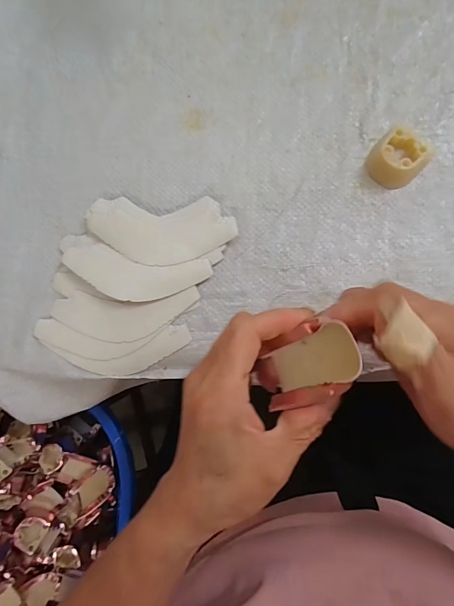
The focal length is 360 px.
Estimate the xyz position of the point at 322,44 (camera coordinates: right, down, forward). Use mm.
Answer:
(79, -214, 297)

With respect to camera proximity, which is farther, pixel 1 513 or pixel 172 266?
pixel 1 513

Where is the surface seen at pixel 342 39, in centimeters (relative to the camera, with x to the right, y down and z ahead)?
(9.5, -21.6, 29.5)

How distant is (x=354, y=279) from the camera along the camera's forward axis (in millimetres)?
269

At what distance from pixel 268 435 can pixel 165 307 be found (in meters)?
0.13

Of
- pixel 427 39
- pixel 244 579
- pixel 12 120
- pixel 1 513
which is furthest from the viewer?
pixel 1 513

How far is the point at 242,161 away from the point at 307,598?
0.995 feet

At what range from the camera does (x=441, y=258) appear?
266 millimetres

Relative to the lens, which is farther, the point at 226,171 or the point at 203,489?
the point at 226,171

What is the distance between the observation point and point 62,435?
1.381ft

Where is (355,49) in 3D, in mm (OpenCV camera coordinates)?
(105, -206, 293)

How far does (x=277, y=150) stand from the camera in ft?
0.95

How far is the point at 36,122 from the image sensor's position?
0.32m

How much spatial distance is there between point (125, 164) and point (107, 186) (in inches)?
0.96

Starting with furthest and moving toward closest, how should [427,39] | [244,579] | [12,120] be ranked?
1. [12,120]
2. [427,39]
3. [244,579]

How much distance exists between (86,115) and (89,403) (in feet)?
0.82

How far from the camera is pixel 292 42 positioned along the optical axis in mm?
301

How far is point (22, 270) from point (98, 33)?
0.22 metres

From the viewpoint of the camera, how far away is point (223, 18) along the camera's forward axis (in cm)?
31.1

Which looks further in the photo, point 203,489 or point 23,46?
point 23,46

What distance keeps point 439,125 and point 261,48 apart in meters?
0.16

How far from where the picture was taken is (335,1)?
0.986ft

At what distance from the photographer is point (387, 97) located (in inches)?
11.23
